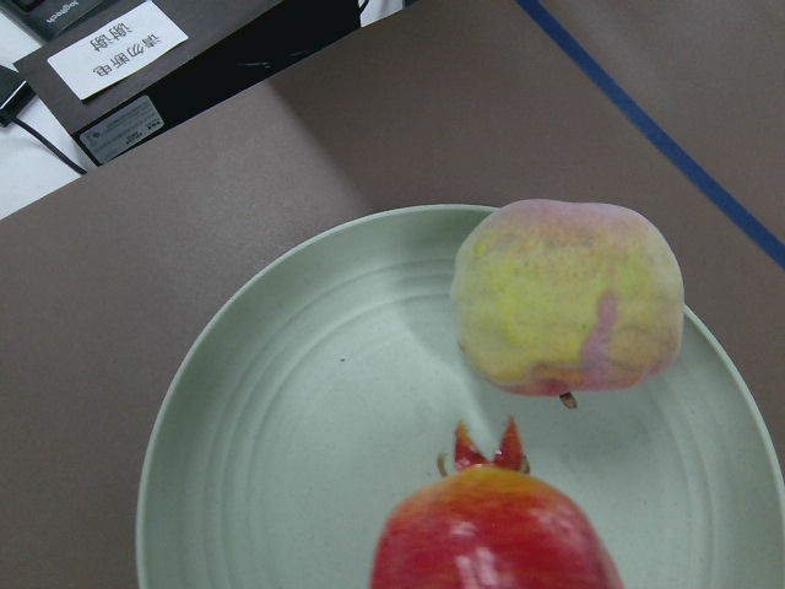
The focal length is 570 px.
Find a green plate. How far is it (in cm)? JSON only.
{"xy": [308, 416], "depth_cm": 23.8}
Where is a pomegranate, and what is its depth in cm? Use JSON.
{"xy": [491, 533], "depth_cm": 16.2}
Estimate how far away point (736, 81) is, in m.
0.303
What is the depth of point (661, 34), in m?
0.318
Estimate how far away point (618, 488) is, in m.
0.222
